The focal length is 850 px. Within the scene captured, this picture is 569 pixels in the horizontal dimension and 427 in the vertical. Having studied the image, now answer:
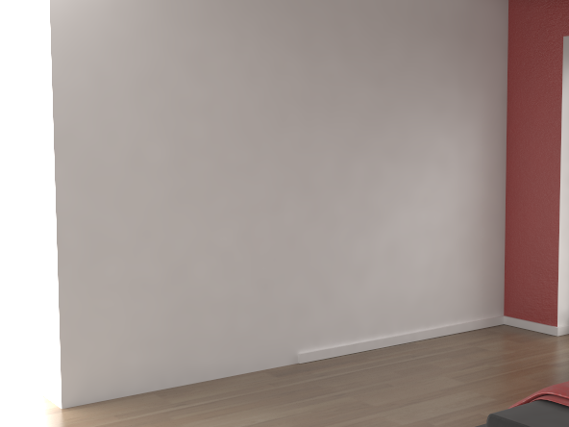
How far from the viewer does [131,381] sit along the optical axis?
4718mm

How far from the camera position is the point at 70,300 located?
4499mm

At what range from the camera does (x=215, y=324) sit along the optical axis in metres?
4.99

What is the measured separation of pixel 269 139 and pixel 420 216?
134cm

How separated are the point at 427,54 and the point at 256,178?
5.25ft

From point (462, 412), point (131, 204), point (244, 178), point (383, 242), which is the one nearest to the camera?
point (462, 412)

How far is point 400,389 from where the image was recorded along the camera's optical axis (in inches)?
187

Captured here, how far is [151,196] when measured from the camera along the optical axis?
471 centimetres

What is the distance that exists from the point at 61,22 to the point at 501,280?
3698mm

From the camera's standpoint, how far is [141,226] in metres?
4.69

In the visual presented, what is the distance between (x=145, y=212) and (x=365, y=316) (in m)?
1.74

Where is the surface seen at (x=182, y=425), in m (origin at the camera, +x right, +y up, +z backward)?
(-0.50, -1.04, -4.21)

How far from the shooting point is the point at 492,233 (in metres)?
6.26

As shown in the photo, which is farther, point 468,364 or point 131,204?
point 468,364

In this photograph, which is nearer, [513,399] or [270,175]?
[513,399]

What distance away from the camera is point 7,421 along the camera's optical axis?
432 cm

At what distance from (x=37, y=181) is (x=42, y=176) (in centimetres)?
8

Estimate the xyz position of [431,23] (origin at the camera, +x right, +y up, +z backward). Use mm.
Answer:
(1001, 1296, -5776)

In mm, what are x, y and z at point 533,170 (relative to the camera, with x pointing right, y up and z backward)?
(1803, 309, -6079)

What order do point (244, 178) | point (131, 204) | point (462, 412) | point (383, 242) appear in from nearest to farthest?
1. point (462, 412)
2. point (131, 204)
3. point (244, 178)
4. point (383, 242)

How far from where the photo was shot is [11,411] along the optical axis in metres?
4.49

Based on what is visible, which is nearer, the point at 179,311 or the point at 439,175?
the point at 179,311

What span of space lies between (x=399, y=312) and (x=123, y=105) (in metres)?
2.39
